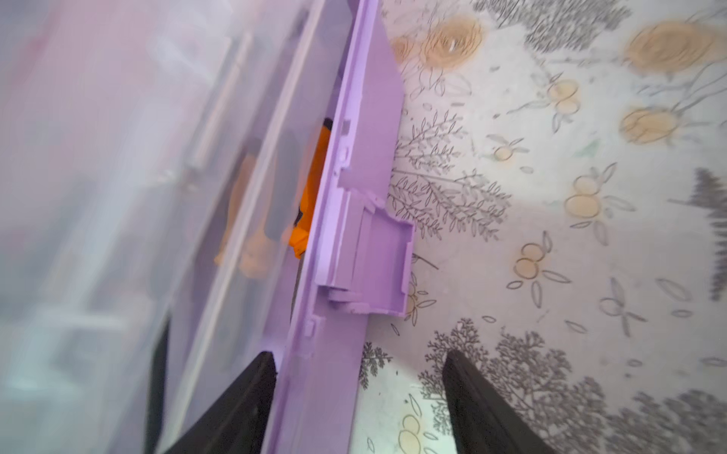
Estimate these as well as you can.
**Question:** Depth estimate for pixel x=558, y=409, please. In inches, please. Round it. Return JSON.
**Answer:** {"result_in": 4}

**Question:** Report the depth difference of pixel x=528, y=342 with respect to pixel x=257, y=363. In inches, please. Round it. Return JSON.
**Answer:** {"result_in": 1}

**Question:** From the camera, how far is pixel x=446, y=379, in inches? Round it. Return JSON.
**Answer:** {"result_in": 4}

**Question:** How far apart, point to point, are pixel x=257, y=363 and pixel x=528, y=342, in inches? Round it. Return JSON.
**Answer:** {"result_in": 4}

